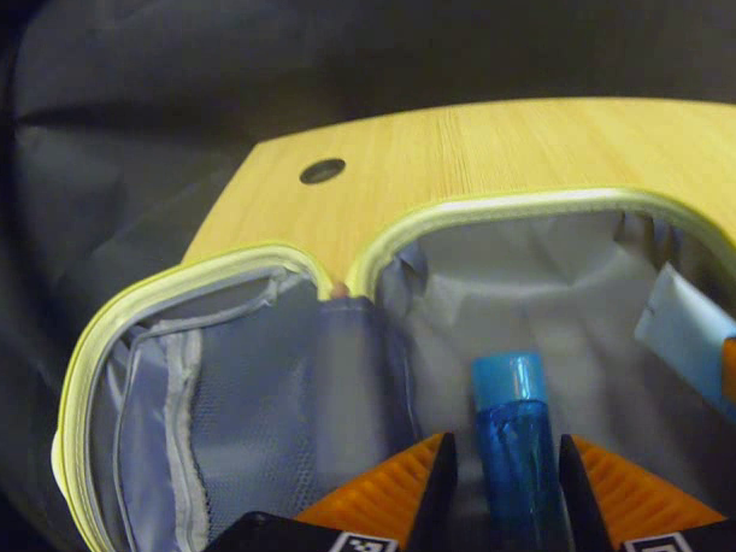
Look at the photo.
**Question:** Is the separation between the surface at (354, 514) and the camera under 7 cm? Return a boolean.
**Answer:** false

**Question:** Range to the surface at (417, 510)?
**Answer:** 9.1 cm

**Question:** please estimate depth for the open suitcase at (510, 210)
**Answer:** 22.7 cm

